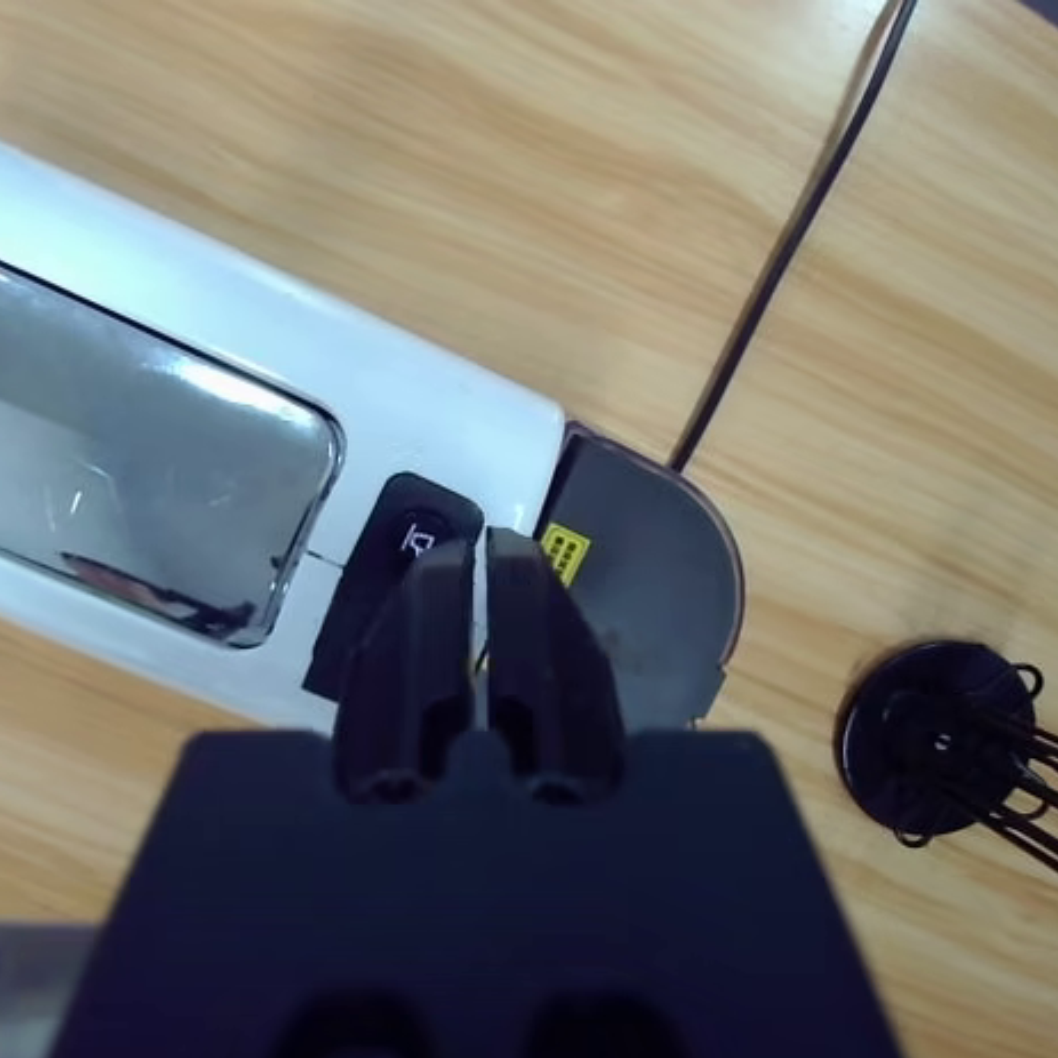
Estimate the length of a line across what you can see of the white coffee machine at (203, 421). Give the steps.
Actual size ≈ 8.9 cm
Opposite edges: (98, 656), (271, 270)
Size in the image = √((271 - 98)² + (656 - 270)²) = 423 px
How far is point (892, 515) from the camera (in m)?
0.359
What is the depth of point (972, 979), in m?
0.401
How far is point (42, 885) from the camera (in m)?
0.366
